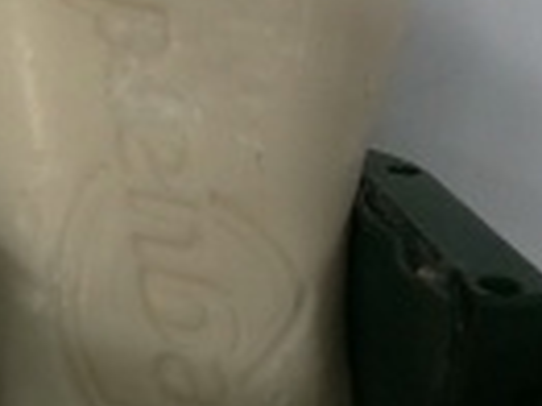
The surface at (333, 362) has a depth from the camera of 8.0 centimeters.
Seen from the camera, the surface at (254, 300) lies at a depth of 7.3 centimeters.
The surface at (357, 250) sits 8.4 centimeters from the camera.
